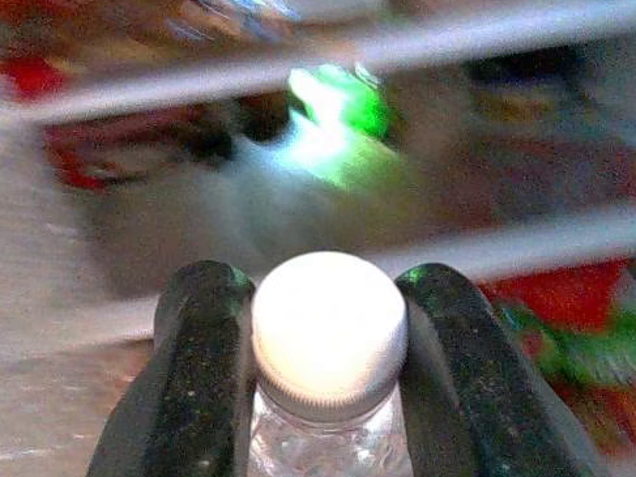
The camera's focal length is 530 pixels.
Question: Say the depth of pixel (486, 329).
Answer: The depth is 0.075 m.

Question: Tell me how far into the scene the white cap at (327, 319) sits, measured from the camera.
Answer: I'd estimate 0.084 m.

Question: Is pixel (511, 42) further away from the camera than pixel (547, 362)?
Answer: No

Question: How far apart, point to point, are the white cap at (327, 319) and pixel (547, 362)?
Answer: My estimate is 0.412 m.

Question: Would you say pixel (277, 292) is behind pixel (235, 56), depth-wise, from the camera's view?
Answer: No

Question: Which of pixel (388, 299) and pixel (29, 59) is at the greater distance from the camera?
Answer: I think pixel (29, 59).

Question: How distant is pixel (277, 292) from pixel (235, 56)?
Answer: Best guess: 0.175 m.

